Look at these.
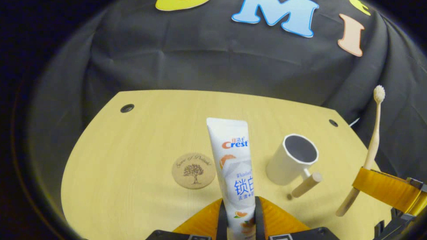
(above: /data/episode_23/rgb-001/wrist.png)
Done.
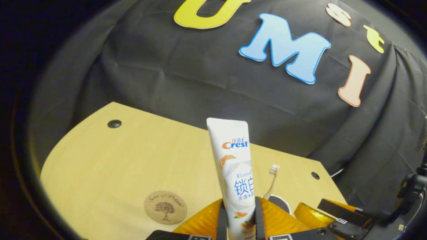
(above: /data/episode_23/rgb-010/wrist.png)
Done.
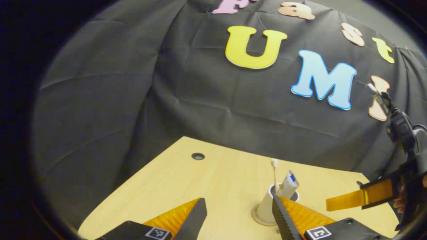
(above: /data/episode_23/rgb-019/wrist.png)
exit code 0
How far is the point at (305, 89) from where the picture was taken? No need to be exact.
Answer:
661mm.
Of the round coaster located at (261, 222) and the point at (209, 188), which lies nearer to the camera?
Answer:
The round coaster located at (261, 222).
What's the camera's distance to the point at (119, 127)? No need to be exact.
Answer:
752mm.
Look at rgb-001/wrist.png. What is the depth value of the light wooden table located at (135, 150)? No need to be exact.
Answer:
329mm.
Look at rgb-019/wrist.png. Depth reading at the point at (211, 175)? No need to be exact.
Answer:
472mm.
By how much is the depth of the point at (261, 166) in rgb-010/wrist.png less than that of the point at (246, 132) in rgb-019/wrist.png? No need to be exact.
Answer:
277mm.
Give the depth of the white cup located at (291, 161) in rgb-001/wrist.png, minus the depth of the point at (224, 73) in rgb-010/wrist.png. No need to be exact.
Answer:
-413mm.
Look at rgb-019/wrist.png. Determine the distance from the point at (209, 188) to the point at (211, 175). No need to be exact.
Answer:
74mm.
